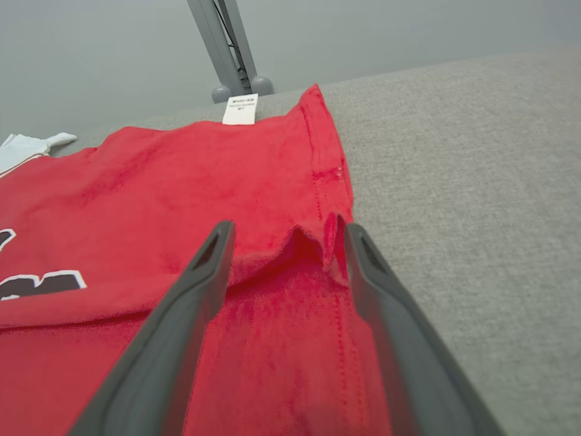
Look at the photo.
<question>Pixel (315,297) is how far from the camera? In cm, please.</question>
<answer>~12.9cm</answer>
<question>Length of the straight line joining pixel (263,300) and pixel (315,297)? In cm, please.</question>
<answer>~2.3cm</answer>
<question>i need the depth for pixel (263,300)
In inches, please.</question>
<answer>~5.2in</answer>
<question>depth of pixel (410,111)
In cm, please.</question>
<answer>~20.4cm</answer>
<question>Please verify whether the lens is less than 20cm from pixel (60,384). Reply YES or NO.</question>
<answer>YES</answer>
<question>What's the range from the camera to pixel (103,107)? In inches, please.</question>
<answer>~22.7in</answer>
